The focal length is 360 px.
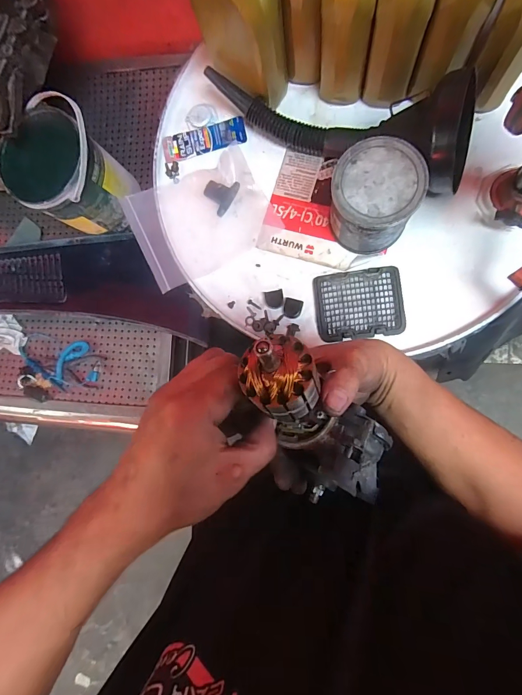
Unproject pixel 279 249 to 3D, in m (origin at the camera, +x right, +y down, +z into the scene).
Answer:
(0.027, -0.142, 0.515)

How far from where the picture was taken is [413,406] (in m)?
0.32

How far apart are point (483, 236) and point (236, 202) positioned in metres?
0.34

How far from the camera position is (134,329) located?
0.78m

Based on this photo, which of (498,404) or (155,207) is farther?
(498,404)

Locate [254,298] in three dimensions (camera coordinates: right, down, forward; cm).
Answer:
(-0.9, -7.0, 51.1)

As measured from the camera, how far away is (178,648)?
191 millimetres

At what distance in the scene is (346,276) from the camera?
48.3 centimetres

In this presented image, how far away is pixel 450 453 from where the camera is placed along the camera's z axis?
309 millimetres

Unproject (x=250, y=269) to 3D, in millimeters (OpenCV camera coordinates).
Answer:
(-16, -114, 519)

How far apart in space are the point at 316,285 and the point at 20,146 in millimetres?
666

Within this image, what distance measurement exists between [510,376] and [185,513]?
4.424 ft

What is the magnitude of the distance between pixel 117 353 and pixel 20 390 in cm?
24.7

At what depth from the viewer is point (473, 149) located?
484 millimetres

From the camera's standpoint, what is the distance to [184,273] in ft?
1.71

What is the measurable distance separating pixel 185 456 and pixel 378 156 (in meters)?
0.39

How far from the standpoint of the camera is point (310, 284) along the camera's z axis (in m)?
0.50

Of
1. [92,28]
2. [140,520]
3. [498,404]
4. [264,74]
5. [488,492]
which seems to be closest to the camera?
[140,520]

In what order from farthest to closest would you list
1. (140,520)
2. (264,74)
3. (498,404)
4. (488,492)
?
1. (498,404)
2. (264,74)
3. (488,492)
4. (140,520)

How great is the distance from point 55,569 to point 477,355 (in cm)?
115.5

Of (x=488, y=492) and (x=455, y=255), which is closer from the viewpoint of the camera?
(x=488, y=492)

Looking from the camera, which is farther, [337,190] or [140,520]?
[337,190]

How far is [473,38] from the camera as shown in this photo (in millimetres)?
409
